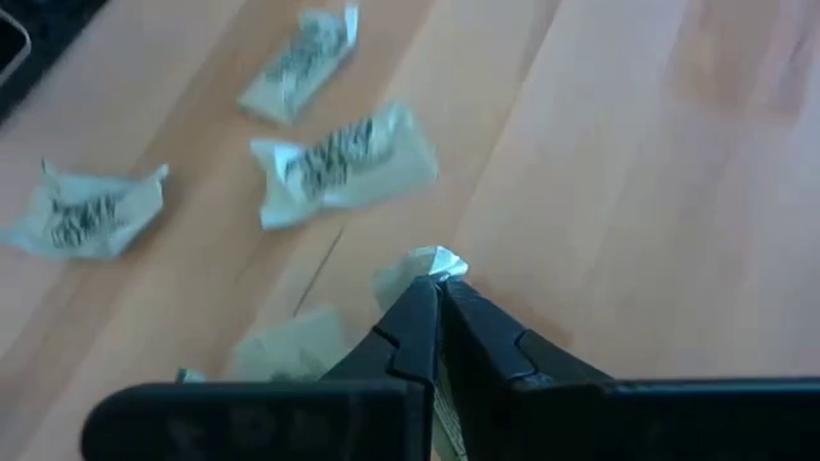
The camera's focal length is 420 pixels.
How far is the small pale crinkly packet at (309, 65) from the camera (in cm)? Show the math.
True size ≈ 1.7 cm
Edge pixels: (287, 48), (327, 78)
Size in pixels = √((327 - 287)² + (78 - 48)²) = 50 px
Distance = focal length · true size / size in pixels = 420 · 1.7 / 50 = 14.3 cm
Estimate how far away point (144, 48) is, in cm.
17.4
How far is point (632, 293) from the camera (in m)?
0.121
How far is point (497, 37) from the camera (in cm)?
15.8
